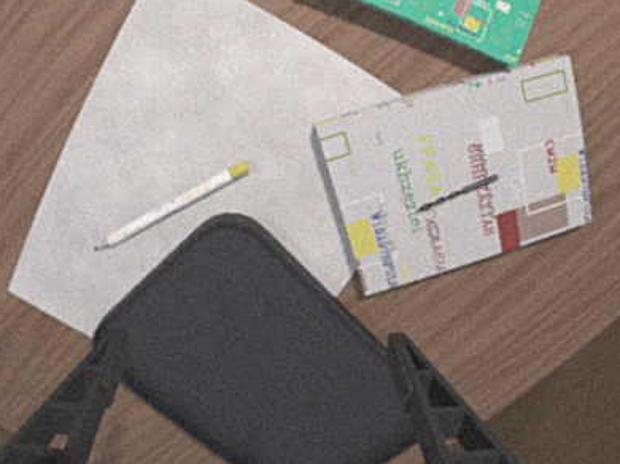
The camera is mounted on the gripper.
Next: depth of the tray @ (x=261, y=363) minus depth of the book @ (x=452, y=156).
Roughly 0.072 meters farther from the camera.
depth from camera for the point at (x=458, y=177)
Roughly 0.379 meters from the viewpoint.
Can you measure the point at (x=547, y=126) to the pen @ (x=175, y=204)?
Approximately 0.286 meters.
